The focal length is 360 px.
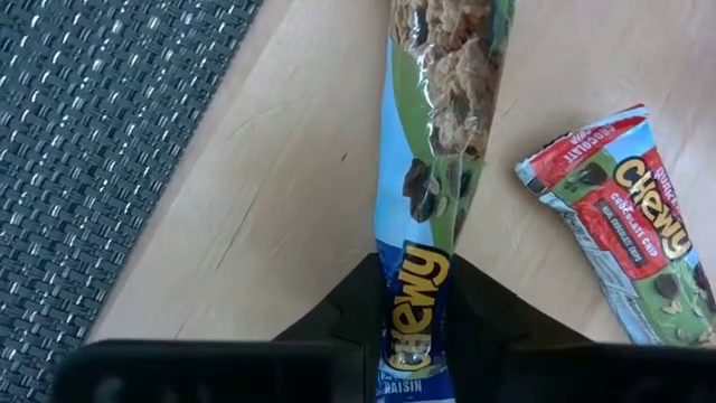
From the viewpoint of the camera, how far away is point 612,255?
0.362 ft

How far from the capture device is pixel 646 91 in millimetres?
118

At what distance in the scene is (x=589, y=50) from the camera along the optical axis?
0.111 m

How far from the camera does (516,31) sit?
105mm

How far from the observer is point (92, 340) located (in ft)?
0.291

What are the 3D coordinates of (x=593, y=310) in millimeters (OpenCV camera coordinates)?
(80, 36, 123)

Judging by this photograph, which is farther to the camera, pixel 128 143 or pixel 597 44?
pixel 597 44

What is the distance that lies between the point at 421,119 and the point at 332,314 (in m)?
0.045

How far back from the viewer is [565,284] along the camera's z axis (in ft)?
0.391

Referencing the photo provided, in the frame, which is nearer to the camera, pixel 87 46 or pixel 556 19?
pixel 87 46

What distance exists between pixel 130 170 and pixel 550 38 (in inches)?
4.81

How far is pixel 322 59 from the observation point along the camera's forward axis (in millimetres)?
94

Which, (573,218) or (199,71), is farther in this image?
(573,218)

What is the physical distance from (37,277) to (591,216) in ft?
0.485

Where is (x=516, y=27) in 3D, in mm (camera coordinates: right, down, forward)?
(45, -52, 105)

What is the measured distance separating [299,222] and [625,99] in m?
0.112

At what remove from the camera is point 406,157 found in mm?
83
